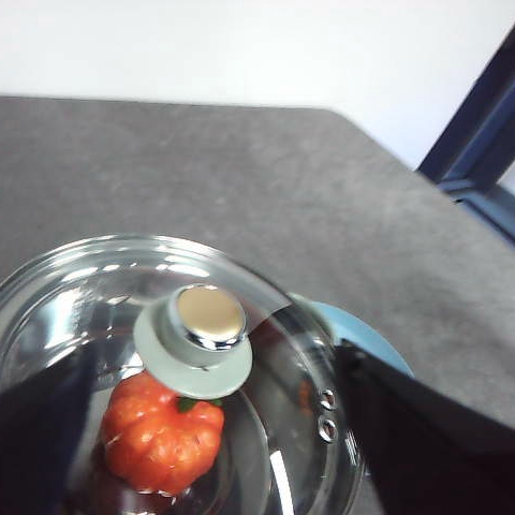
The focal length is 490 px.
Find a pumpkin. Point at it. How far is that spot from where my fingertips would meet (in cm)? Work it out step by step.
Where the fingertips would meet: pixel (216, 356), depth ≈ 13.3 cm
Pumpkin: pixel (162, 433), depth ≈ 30.3 cm
Forward = object depth - fingertip depth = 30.3 - 13.3 = 17.0 cm
Right of the fingertips ≈ -3.4 cm
Down from the fingertips ≈ 8.2 cm
Straight-line distance = √(forward² + right² + down²) = √(17.0² + (-3.4)² + 8.2²) = 19.2 cm
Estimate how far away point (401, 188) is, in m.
0.973
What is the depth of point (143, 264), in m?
0.372
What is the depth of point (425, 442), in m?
0.089
